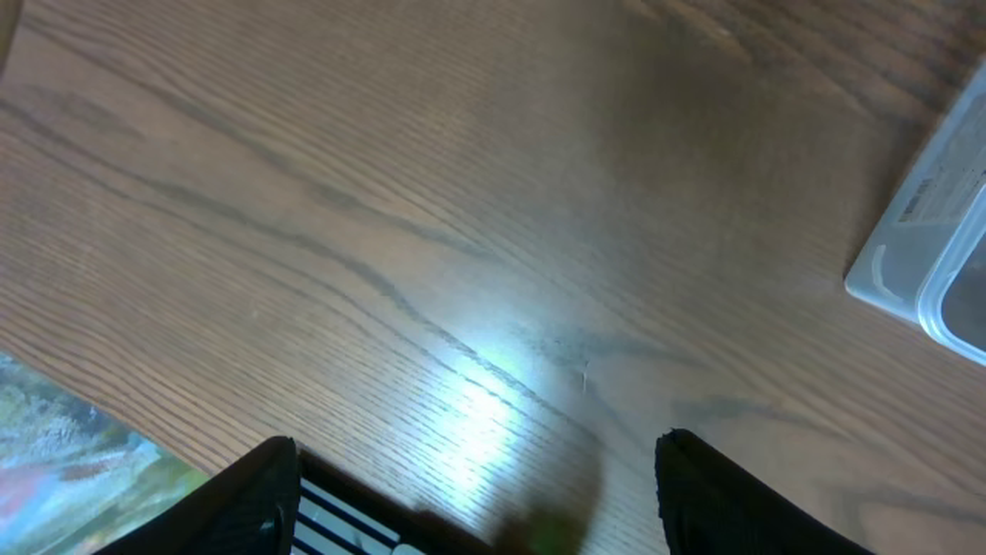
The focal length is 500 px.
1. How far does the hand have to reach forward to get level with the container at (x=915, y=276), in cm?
13.8 cm.
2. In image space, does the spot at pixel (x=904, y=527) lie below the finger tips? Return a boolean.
True.
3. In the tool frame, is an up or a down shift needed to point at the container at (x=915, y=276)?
Down.
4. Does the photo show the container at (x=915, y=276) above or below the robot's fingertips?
Above.
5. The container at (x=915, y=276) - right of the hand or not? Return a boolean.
True
